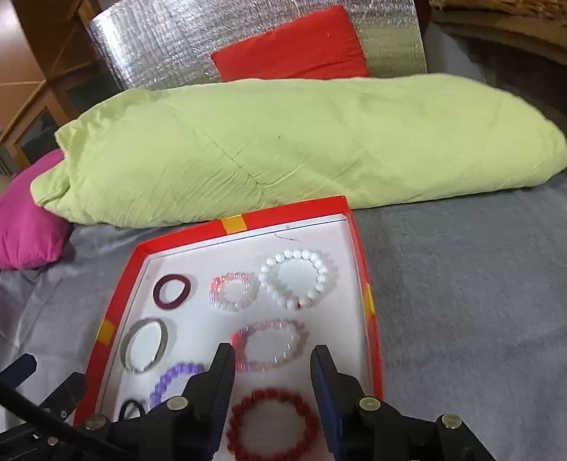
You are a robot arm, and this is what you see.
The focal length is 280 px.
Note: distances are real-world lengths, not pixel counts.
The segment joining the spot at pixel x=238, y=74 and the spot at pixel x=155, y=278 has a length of 0.666 metres.
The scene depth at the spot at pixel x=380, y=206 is 0.296 metres.
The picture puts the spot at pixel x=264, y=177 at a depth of 0.305 metres.
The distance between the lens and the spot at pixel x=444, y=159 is 0.249 metres.
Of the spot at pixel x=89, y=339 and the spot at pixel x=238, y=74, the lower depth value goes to the spot at pixel x=89, y=339.
